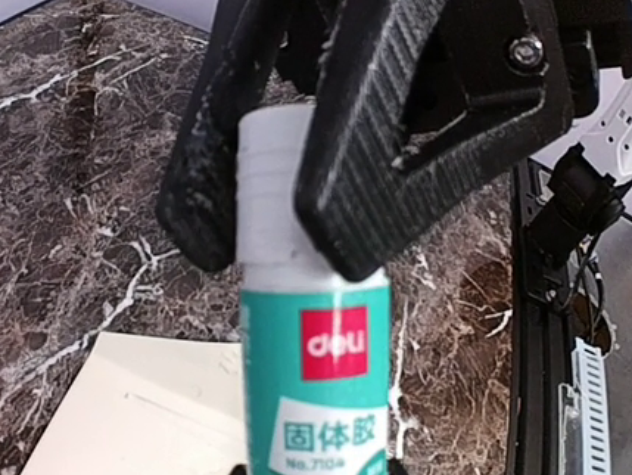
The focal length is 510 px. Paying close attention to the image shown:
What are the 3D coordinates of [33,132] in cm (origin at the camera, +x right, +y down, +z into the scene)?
(-27.6, -10.1, 43.4)

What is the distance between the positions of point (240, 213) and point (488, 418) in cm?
39.3

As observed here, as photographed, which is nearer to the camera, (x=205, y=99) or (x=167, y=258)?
(x=205, y=99)

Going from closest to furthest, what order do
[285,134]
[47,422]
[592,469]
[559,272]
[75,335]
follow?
1. [285,134]
2. [47,422]
3. [75,335]
4. [592,469]
5. [559,272]

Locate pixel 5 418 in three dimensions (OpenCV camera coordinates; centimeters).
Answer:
(-19.7, 11.7, 26.7)

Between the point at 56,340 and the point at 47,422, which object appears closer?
the point at 47,422

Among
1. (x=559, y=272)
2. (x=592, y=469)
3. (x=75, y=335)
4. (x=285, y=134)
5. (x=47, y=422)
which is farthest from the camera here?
(x=559, y=272)

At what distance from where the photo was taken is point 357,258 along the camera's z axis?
0.065m

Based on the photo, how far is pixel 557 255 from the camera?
1.779 ft

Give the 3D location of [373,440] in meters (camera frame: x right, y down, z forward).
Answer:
(0.008, 0.030, 0.070)

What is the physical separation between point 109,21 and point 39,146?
28.3 centimetres

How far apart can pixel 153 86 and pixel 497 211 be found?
44.1 centimetres

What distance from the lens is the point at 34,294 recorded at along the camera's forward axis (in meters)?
0.332

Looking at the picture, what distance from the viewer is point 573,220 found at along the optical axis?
0.510 metres

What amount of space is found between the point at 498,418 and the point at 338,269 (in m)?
0.396

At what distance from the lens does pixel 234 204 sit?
0.262ft

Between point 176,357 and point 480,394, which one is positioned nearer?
point 176,357

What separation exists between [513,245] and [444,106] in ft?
1.672

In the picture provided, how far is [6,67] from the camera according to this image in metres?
0.482

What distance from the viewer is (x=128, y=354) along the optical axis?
0.330 m

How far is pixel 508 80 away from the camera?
9.2cm

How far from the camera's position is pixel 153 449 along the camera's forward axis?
0.293 metres

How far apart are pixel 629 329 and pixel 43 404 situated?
0.619 meters
